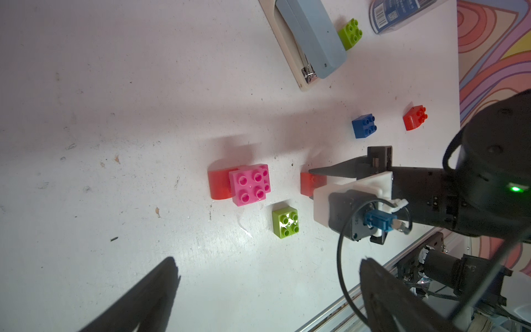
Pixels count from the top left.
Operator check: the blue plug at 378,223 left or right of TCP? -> Right.
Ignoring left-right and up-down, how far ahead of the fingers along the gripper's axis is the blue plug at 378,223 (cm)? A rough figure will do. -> Approximately 5 cm.
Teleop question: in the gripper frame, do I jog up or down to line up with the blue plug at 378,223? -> Down.
